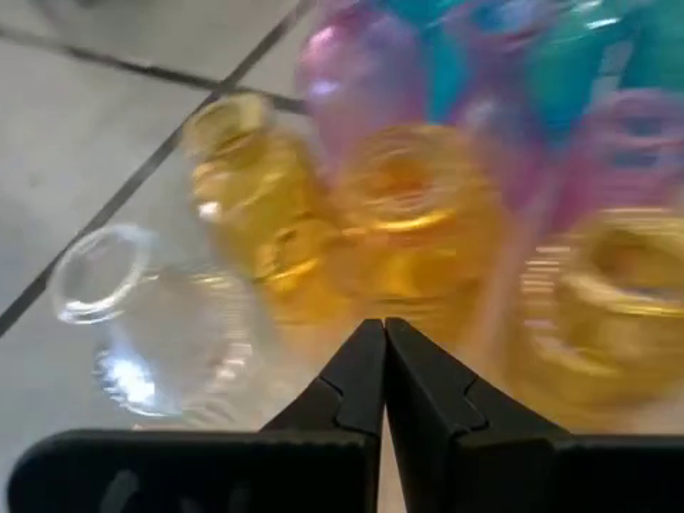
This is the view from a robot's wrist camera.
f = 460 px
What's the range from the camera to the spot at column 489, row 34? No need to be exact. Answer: 18 centimeters
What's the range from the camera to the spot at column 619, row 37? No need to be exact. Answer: 21 centimeters
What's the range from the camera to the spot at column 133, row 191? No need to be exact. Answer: 172 centimeters
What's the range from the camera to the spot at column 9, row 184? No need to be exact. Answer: 190 centimeters
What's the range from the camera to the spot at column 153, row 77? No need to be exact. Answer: 216 centimeters
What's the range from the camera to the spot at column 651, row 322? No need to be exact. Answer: 13 centimeters
